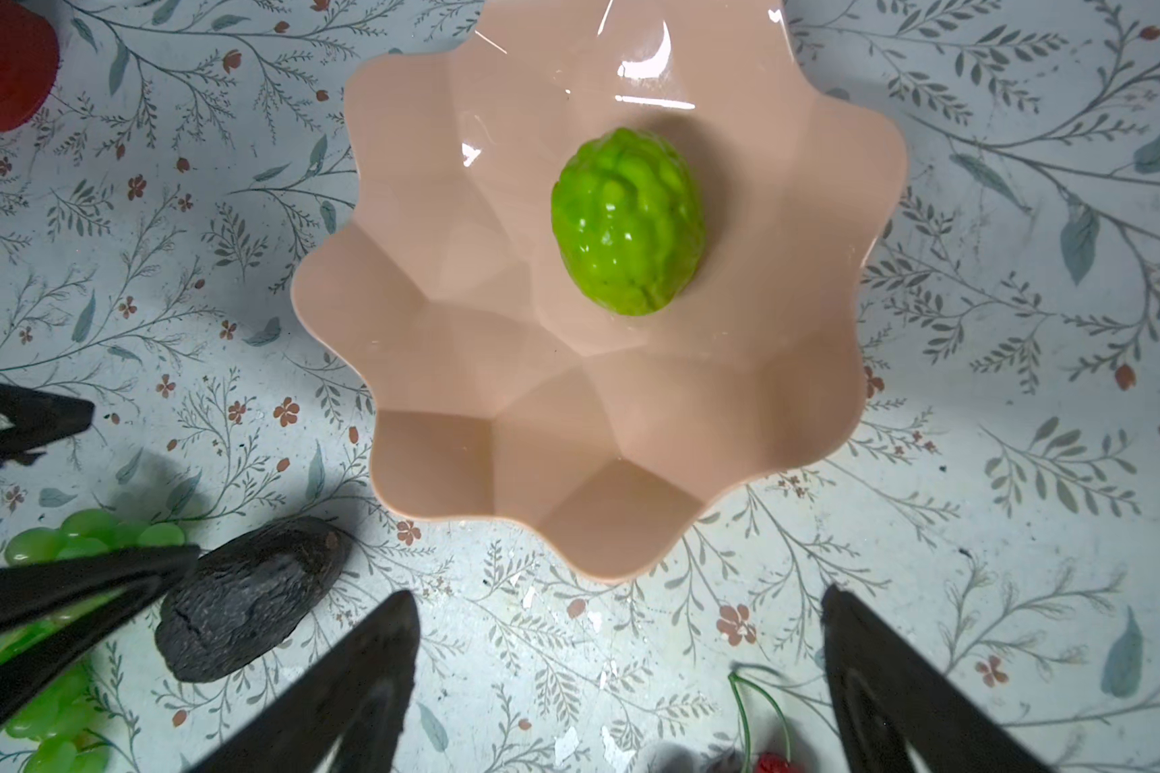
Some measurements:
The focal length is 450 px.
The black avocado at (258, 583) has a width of 53 millimetres.
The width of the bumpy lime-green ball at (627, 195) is 62 millimetres.
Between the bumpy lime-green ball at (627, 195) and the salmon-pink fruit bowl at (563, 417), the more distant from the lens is the salmon-pink fruit bowl.
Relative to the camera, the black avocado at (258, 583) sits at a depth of 216 millimetres.
